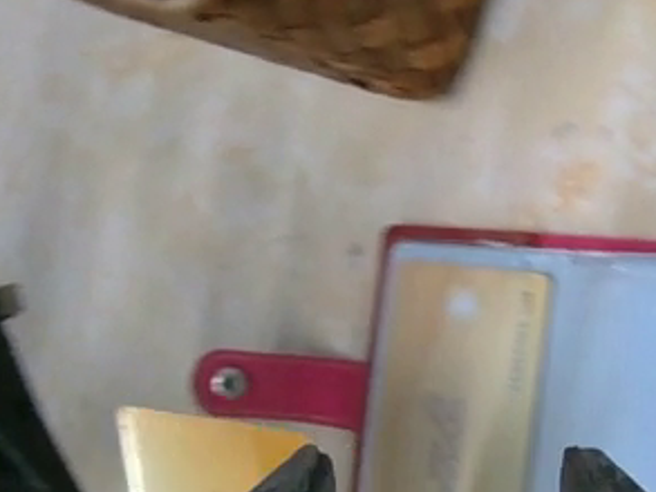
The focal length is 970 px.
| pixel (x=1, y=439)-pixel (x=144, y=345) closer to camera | pixel (x=1, y=439) |
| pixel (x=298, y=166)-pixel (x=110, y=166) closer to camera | pixel (x=298, y=166) |
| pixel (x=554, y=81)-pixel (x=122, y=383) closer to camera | pixel (x=554, y=81) |
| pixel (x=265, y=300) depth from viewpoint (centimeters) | 34 |
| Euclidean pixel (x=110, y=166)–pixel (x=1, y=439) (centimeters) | 19 |
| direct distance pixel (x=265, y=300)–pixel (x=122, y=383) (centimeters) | 10 |
